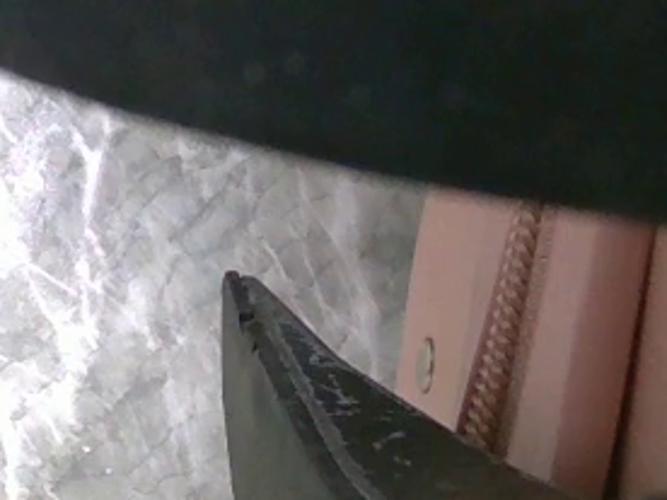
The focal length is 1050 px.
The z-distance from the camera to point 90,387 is 0.243 metres.
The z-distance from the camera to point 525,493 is 0.079 metres.
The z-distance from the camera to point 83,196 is 0.227 metres.
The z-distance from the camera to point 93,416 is 0.245 metres.
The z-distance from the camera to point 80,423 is 0.246 metres.
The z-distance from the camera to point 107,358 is 0.241 metres.
